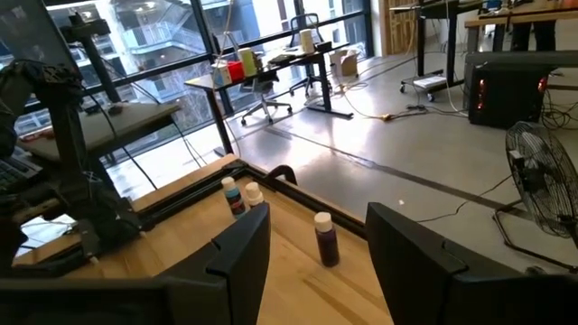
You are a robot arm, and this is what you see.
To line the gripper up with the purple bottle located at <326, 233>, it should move 4.0 centimeters to the right and 22.0 centimeters down.
